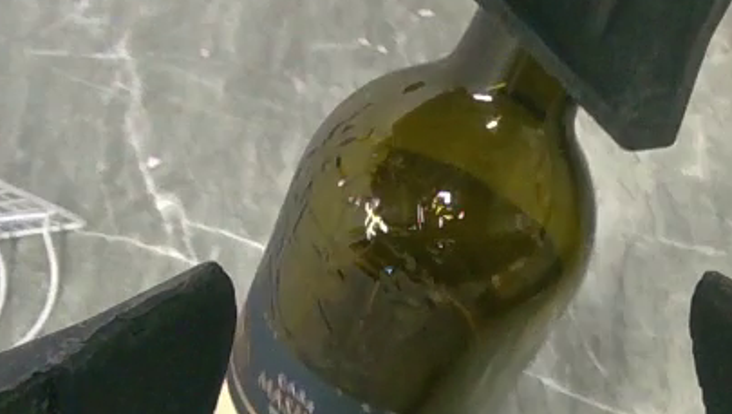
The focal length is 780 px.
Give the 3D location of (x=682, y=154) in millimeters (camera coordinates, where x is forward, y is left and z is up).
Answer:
(332, -142, 23)

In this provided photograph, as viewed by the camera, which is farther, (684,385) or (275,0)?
(275,0)

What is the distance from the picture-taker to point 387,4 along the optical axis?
0.454 meters

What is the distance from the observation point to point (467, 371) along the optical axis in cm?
17.2

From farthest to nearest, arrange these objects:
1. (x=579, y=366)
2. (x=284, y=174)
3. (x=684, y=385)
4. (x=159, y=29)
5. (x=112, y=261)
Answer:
(x=159, y=29)
(x=112, y=261)
(x=284, y=174)
(x=579, y=366)
(x=684, y=385)

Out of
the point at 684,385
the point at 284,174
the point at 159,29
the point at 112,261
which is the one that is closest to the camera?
the point at 684,385

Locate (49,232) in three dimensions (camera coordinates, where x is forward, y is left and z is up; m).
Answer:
(0.510, 0.189, -0.015)

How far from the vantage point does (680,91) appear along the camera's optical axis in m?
0.149

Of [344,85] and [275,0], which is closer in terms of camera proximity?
[344,85]

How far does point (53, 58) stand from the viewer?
588 mm

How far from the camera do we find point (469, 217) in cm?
15.9

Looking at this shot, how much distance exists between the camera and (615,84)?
5.72 inches

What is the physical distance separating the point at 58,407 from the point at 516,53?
10.6 cm

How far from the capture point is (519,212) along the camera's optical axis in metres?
0.160

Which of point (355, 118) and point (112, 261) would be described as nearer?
point (355, 118)

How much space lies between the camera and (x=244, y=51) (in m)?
0.496

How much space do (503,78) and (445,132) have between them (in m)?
0.017

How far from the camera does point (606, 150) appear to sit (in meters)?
0.351

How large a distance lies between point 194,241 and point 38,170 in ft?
0.501

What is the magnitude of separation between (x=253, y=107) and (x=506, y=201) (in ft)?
1.089

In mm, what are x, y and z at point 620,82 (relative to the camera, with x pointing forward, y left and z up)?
(145, -49, 24)

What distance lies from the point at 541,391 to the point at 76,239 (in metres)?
0.306

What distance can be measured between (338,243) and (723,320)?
8.0 cm
